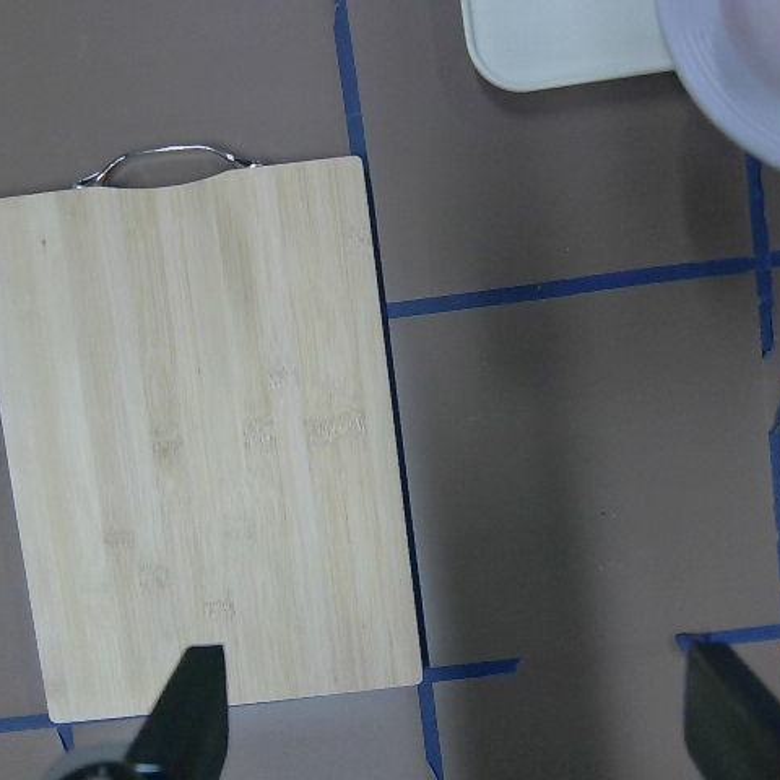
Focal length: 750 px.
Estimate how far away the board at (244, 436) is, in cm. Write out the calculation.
Real span ≈ 24.1 cm
Opposite edges: (9, 465), (391, 419)
Span in the image = √((391 - 9)² + (465 - 419)²) = 385 px
Distance = focal length × real span / span in the image = 750 × 24.1 / 385 = 46.9 cm
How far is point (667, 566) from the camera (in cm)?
48.6
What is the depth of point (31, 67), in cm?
46.3
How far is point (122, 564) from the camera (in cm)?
47.6
